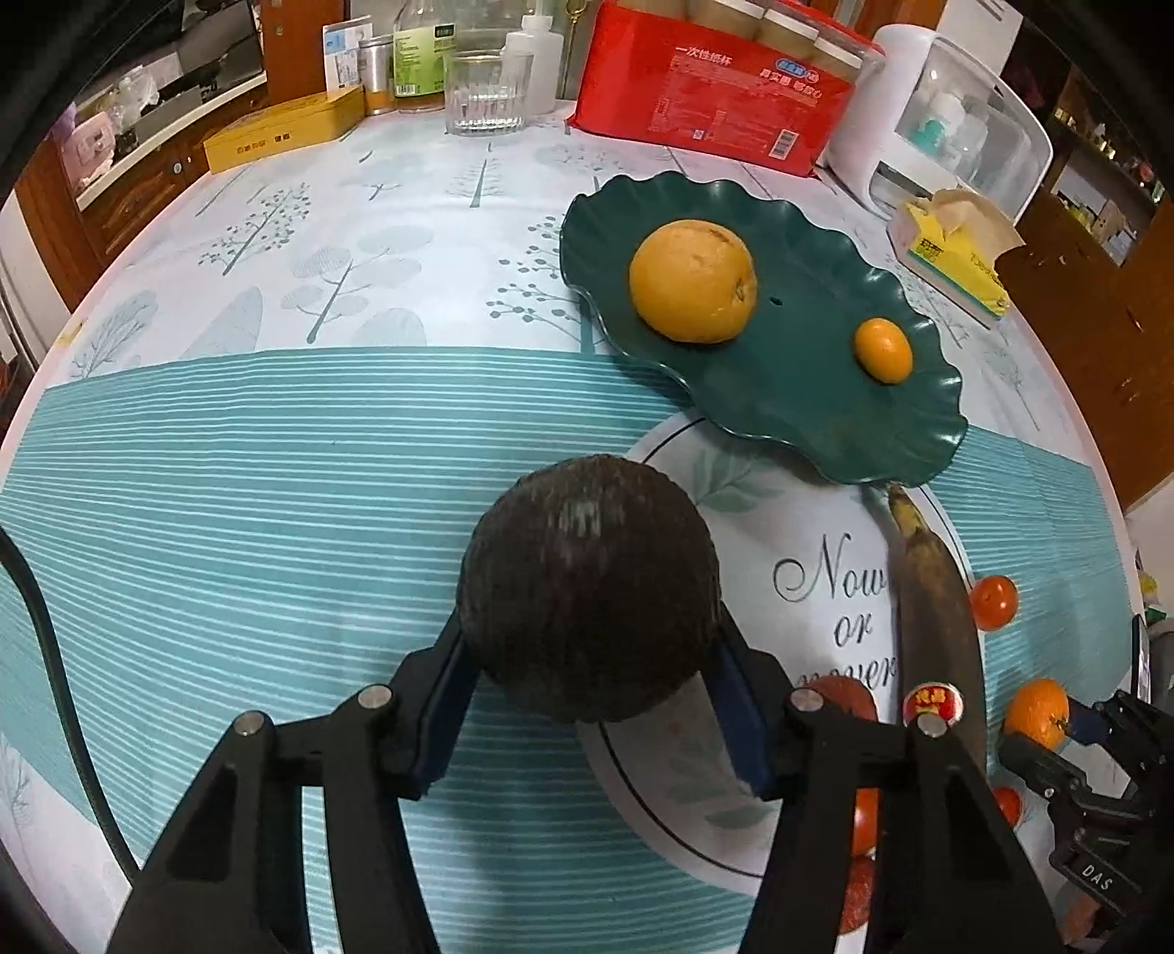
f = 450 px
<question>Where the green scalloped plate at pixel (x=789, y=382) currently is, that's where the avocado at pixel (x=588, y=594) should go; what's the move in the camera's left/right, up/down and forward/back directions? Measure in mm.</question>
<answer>right 93 millimeters, up 70 millimeters, forward 108 millimeters</answer>
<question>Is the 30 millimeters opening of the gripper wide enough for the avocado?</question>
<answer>no</answer>
